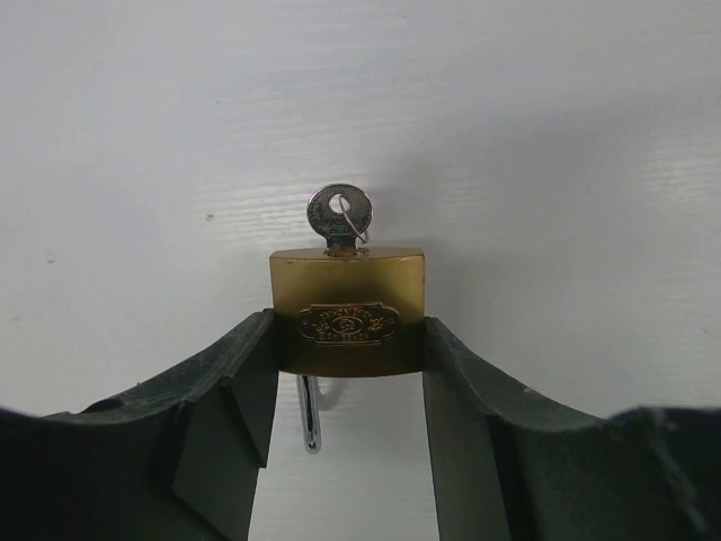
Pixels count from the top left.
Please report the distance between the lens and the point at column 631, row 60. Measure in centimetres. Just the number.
16.2

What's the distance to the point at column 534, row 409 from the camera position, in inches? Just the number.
2.8

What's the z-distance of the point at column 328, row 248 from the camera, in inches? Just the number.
5.3

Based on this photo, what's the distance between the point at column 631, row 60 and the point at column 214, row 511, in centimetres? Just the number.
19.5

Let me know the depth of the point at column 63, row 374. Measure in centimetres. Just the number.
20.4

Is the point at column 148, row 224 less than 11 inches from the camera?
Yes.

